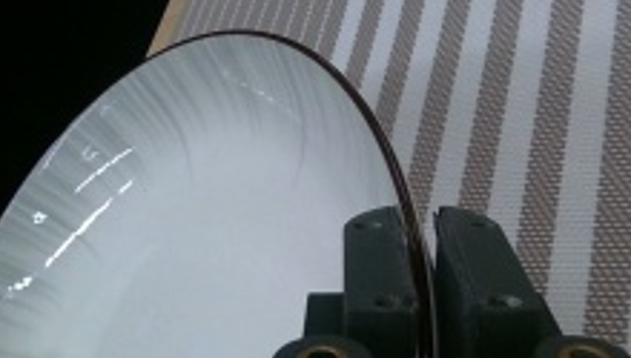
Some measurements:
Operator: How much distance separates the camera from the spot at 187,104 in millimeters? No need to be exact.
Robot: It's roughly 190 mm from the lens.
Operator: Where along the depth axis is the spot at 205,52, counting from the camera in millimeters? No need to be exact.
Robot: Estimated at 183 mm.
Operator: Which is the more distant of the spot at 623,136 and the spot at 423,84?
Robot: My answer is the spot at 423,84.
